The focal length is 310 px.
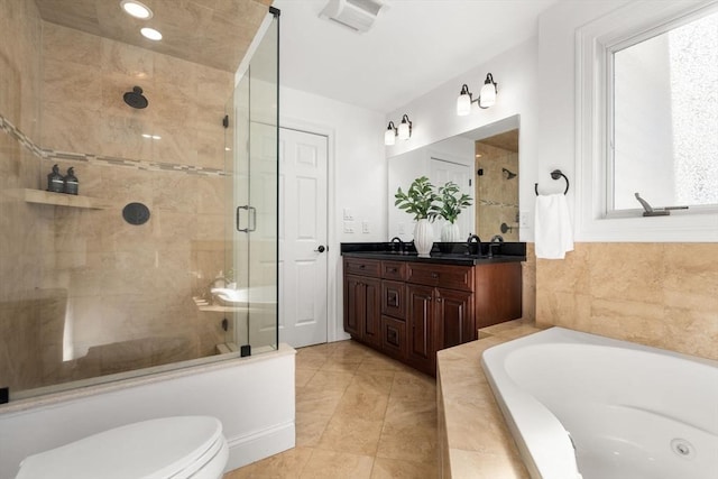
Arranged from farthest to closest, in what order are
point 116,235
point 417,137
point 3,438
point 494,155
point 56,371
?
point 417,137
point 494,155
point 116,235
point 56,371
point 3,438

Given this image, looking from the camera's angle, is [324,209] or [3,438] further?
[324,209]

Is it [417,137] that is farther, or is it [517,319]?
[417,137]

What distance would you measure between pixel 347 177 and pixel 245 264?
159 centimetres

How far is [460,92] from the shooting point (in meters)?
2.42

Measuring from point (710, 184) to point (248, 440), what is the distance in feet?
7.63

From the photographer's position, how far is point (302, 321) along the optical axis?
286 cm

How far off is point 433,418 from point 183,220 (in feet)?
6.45

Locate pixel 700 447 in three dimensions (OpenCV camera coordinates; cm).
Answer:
(117, 71, 106)

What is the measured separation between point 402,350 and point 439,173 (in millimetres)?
1527

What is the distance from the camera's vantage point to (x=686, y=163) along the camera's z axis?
145 cm

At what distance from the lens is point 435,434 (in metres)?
1.57

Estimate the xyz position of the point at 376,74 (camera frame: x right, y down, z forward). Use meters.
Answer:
(0.14, -1.36, 2.55)

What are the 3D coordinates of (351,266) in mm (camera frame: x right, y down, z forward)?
(-69, 253, 2918)

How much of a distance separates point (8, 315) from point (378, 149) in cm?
293

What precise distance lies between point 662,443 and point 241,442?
5.39ft

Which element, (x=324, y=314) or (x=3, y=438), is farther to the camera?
(x=324, y=314)

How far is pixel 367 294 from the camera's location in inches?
106

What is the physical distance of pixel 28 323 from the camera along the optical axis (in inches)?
54.8

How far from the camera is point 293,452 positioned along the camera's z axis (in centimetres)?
143

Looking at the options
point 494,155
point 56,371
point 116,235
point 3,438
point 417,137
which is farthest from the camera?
point 417,137

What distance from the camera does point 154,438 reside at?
0.86 m

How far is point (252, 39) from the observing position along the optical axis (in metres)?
1.82
